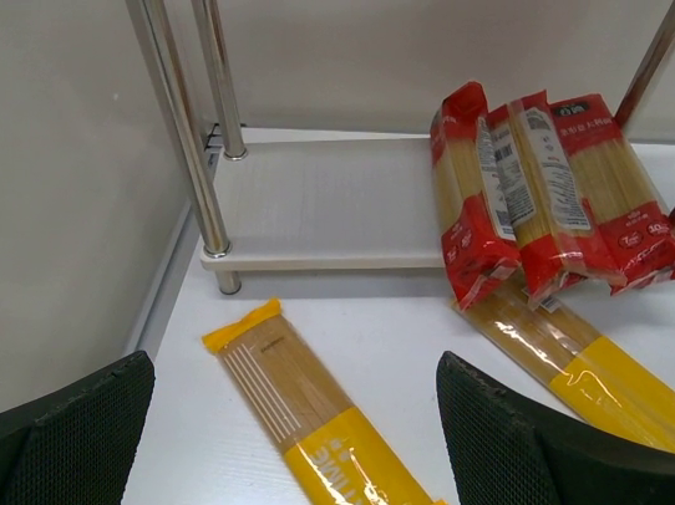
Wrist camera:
(1) Of two statements, 'the red spaghetti pack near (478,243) is left of the centre' and 'the red spaghetti pack is right of the centre', which is true, the second or the first?
Solution: The second
(2) Suppose I mirror this picture across its vertical axis. Would the red spaghetti pack then appear on the left or right?
Solution: Left
